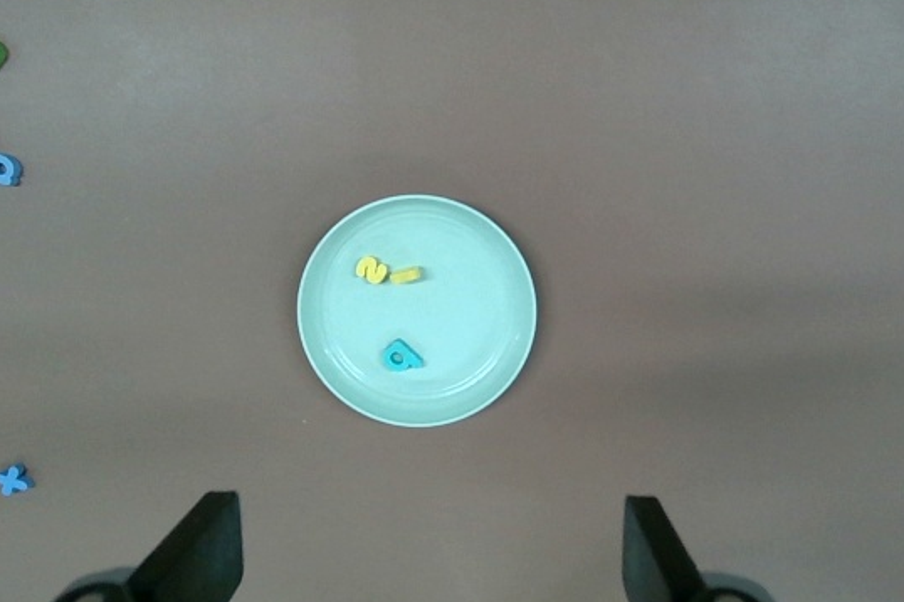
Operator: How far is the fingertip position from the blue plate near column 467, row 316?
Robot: Approximately 0.400 m.
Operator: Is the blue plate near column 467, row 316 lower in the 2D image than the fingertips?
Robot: No.
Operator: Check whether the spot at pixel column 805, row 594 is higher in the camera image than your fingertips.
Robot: No.
